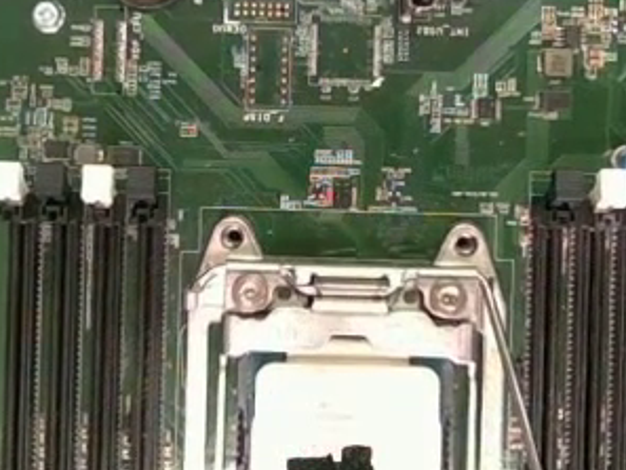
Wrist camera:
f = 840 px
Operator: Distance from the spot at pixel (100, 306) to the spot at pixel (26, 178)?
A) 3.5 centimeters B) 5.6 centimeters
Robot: A
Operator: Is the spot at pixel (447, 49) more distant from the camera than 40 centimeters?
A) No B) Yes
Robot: A
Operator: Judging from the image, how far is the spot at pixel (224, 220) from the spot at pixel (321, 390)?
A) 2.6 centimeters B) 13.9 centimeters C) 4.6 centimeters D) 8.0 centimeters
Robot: C
